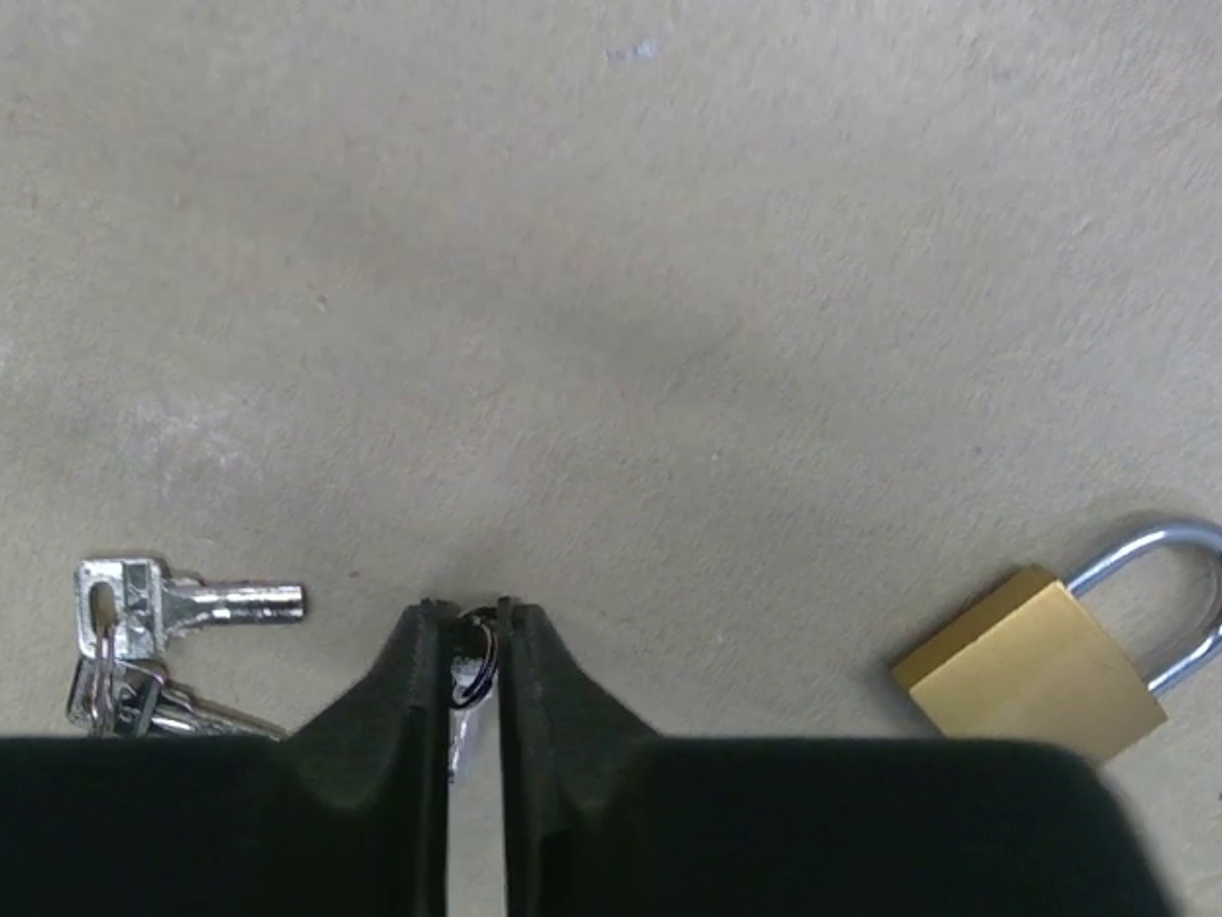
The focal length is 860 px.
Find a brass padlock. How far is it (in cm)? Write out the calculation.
Location: (1022, 672)
Opposite edges: (1034, 567), (1153, 727)
Size in the image = sqrt((1153 - 1034)^2 + (727 - 567)^2) = 199 px
Physical size ≈ 3.5 cm
Distance from the camera = focal length * physical size / size in the image = 860 * 3.5 / 199 = 15.1 cm
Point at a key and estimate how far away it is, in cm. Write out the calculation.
Location: (164, 607)
Opposite edges: (77, 609), (304, 609)
Size in the image = 304 - 77 = 227 px
Physical size ≈ 4.1 cm
Distance from the camera = focal length * physical size / size in the image = 860 * 4.1 / 227 = 15.5 cm
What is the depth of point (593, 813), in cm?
3.8
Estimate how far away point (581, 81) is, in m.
0.13
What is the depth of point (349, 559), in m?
0.15
